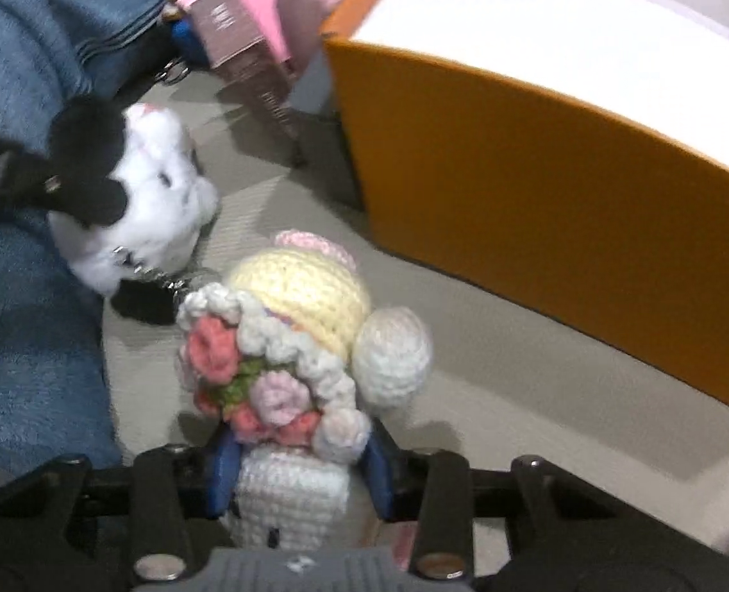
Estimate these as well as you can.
Operator: Find the depth of the crocheted doll at (292, 350).
Robot: 114 mm.
Operator: depth from camera for the spot at (680, 215)
Robot: 111 mm.
Operator: Tell me the distance from the viewpoint to the keychain at (158, 273).
Robot: 199 mm.
Operator: is the spot at (642, 200) more distant from the lens than the spot at (67, 553)
Yes or no?
Robot: Yes.
Operator: How far do you reckon the keychain at (158, 273) is from the spot at (642, 200)?
Robot: 189 mm.
